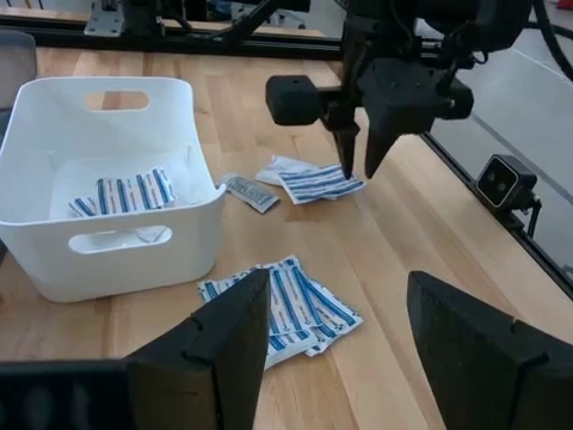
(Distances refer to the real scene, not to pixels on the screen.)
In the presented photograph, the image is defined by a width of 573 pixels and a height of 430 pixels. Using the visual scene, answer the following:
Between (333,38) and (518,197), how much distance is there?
0.51 m

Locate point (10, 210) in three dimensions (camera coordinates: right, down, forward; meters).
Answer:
(-0.176, -0.003, 0.253)

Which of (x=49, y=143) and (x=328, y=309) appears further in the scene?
(x=49, y=143)

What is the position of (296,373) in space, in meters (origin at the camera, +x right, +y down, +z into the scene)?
(0.007, 0.104, 0.252)

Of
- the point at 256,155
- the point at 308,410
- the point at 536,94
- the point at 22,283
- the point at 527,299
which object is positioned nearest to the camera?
the point at 308,410

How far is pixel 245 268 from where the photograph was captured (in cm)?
31.6

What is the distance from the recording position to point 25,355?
0.796 ft

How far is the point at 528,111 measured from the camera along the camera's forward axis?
2.86 meters

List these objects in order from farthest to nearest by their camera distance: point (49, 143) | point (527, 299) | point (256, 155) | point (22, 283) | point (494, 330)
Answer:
point (256, 155) → point (49, 143) → point (527, 299) → point (22, 283) → point (494, 330)

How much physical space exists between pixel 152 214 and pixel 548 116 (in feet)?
11.22

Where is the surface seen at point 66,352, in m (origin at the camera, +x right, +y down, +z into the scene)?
(-0.138, 0.086, 0.246)

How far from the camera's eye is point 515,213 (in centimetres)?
40.5

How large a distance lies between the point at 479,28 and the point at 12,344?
0.36 metres

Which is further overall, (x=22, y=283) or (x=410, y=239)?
(x=410, y=239)

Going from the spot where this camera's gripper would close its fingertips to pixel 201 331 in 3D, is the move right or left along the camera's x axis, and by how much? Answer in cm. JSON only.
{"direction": "left", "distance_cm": 3.1}

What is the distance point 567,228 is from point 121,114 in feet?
6.92

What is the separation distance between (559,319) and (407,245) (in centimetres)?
13.9

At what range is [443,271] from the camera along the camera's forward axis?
33.8cm

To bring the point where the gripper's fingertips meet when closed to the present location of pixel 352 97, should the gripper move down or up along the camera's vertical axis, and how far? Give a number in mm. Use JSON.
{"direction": "up", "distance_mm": 122}

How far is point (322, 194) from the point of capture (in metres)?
0.40

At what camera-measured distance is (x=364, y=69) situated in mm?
316

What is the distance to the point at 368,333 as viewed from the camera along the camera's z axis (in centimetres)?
28.1

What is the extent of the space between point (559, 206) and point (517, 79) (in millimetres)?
1984

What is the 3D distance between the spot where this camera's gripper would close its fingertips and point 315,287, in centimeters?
19.8

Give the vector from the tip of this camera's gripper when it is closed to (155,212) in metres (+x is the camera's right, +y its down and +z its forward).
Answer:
(-0.093, -0.022, 0.125)

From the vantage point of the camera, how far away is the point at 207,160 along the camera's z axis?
42.5cm

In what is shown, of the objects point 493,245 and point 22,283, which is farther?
point 493,245
